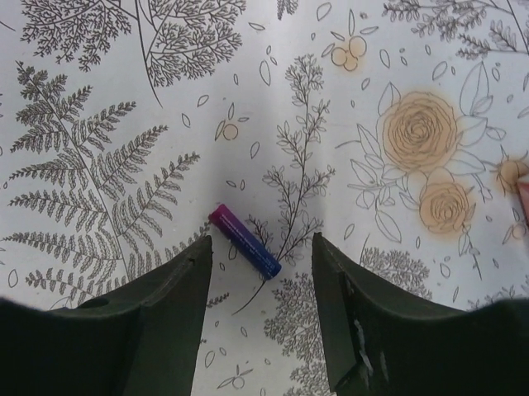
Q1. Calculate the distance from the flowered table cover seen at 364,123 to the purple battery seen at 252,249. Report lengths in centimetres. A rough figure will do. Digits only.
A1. 8

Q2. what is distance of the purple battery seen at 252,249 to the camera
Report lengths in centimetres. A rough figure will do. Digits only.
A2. 15

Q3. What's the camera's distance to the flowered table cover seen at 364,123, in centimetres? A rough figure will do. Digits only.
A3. 16

